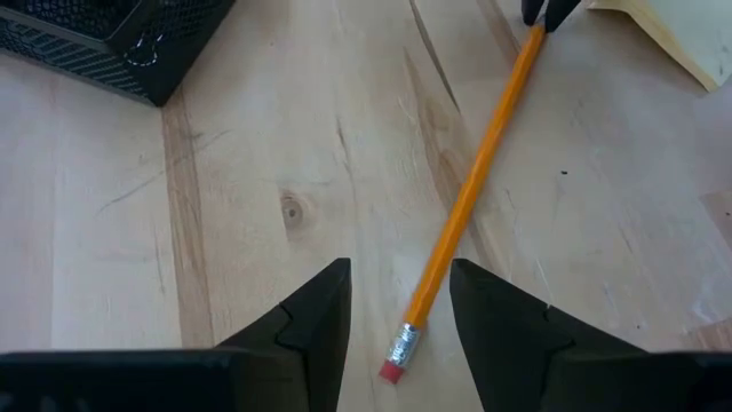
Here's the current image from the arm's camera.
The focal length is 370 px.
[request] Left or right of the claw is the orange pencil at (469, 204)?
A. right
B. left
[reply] A
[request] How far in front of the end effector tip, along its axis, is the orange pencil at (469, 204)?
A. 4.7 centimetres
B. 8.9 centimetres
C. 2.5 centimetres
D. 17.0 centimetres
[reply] A
